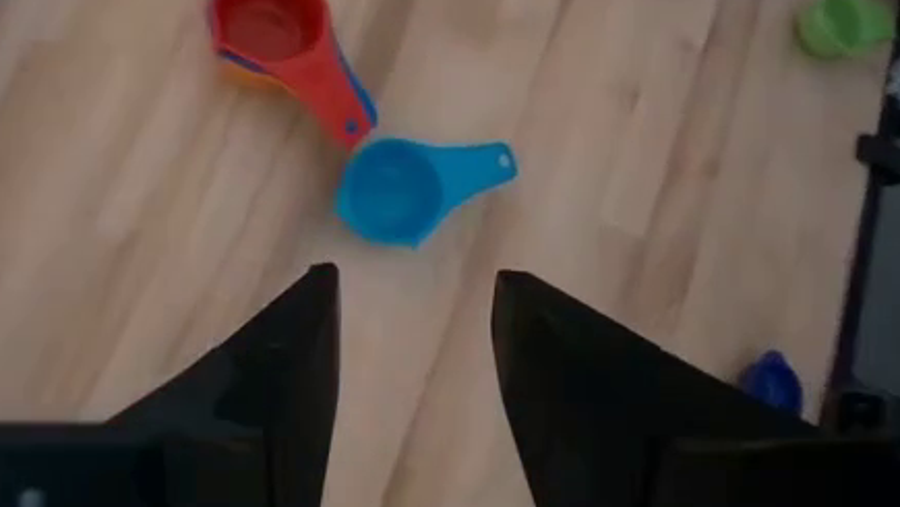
If the red measuring cup at (272, 27) were turned to face away from the light blue cup at (410, 181), which way would it face in the image, left or right?
=> left
If the arm is centered on the light blue cup at (410, 181) and needs to be centered on the red measuring cup at (272, 27), does it move right or left in the camera view?
=> left
Suppose the image is a map with north at the top. Is the red measuring cup at (272, 27) north of the light blue cup at (410, 181)?
=> yes
If the photo is cropped starting at the upper edge, would the light blue cup at (410, 181) be removed before the red measuring cup at (272, 27)?
=> no
